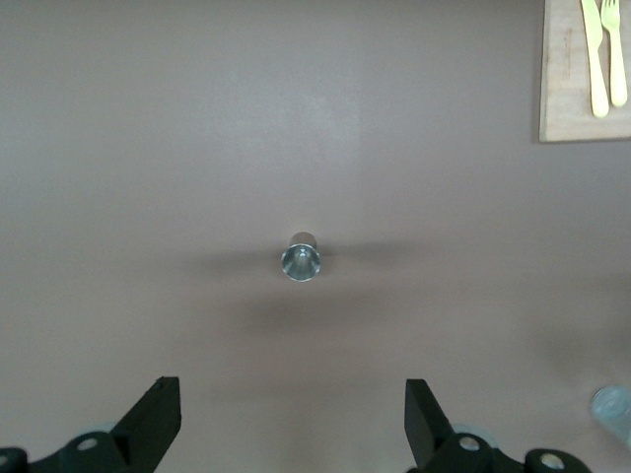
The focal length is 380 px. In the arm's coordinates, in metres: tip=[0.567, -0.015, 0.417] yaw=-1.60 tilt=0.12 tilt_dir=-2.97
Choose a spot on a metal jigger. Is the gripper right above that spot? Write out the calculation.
Metal jigger: pixel (301, 258)
Going straight down, the gripper lands at: (305, 225)
Gap right in the picture ≈ -0.005 m
Gap up in the picture ≈ -0.025 m
Picture right, in the arm's axes = (cos(yaw), sin(yaw)) = (cos(-1.60), sin(-1.60)) = (-0.029, -1.000)
Picture up, in the arm's axes = (-sin(yaw), cos(yaw)) = (1.000, -0.029)
Move = gap right × picture right + gap up × picture up = -0.005 × (-0.029, -1.000) + (-0.025) × (1.000, -0.029) = (-0.025, 0.006) m
Goal = tip + move = (0.567, -0.015) + (-0.025, 0.006) = (0.542, -0.009) m
Distance to move = √((-0.025)² + 0.006²) = 0.026 m
Lined up (within 0.02 m)? 0.026 ≥ 0.02, so no
